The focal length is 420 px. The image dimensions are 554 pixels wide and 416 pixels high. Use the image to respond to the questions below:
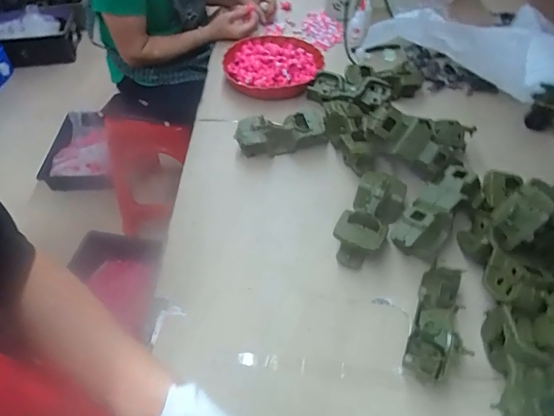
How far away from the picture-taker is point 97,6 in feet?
3.275

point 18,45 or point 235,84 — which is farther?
point 18,45

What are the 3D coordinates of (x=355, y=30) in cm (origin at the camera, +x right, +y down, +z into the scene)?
(20.9, -46.9, 110.0)

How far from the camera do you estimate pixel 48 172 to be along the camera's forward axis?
168.5 cm

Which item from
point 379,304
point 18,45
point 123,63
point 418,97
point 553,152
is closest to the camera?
point 379,304

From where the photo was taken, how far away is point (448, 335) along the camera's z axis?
569 mm

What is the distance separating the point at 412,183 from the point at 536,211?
0.238 m

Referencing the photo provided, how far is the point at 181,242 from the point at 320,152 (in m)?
0.340

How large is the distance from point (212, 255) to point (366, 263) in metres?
0.254

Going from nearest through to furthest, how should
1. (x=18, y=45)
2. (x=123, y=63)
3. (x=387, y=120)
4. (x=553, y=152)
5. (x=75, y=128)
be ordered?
(x=387, y=120) < (x=553, y=152) < (x=123, y=63) < (x=75, y=128) < (x=18, y=45)

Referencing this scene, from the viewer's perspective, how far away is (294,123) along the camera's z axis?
32.47 inches

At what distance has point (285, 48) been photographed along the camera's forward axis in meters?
1.031

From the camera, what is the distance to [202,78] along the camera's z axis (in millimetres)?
1195

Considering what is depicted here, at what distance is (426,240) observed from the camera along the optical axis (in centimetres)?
68.1

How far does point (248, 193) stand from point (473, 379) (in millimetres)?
463

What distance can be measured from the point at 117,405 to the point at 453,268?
1.629 feet

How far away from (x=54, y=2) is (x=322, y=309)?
100.80 inches

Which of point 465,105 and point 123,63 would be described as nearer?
point 465,105

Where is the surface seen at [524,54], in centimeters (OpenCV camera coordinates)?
(51.8, -32.1, 86.9)

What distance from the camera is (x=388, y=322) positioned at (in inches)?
24.23

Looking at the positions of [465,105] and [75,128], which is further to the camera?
[75,128]

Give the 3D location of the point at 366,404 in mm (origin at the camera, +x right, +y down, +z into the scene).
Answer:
(120, 262, 555)

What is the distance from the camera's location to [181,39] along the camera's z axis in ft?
3.800
